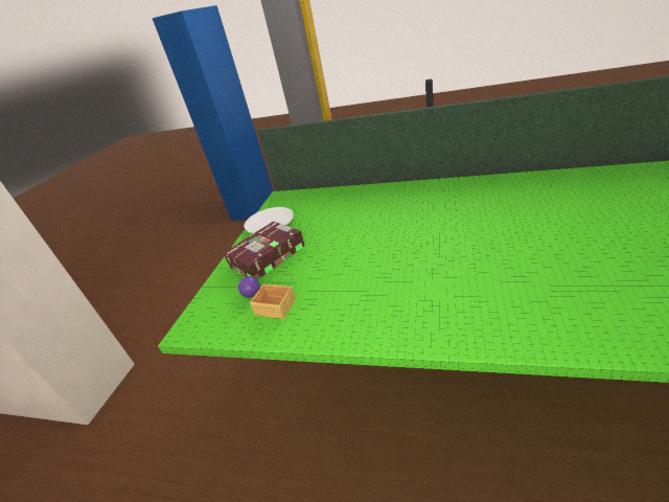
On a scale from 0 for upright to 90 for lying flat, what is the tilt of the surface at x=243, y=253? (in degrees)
90
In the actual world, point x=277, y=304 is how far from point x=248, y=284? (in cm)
9
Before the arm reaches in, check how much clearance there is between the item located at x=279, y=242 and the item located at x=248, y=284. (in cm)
3
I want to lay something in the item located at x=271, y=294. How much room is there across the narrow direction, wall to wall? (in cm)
6
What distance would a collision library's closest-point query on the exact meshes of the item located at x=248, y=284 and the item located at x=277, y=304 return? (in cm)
2
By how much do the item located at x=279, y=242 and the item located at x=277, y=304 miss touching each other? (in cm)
9
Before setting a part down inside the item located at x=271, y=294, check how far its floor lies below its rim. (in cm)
4
